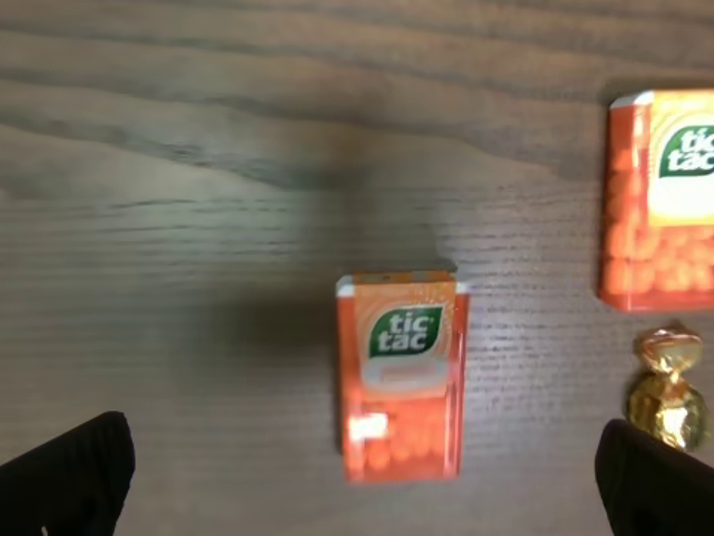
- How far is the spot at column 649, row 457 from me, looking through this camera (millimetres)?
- 78 millimetres
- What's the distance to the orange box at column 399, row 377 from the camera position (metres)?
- 0.141 metres
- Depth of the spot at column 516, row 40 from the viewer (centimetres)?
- 13.9 centimetres
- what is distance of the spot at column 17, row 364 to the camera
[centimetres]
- 14.5 centimetres
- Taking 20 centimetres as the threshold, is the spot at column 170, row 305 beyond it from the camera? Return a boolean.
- False
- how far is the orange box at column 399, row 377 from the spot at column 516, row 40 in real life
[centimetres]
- 10.3 centimetres
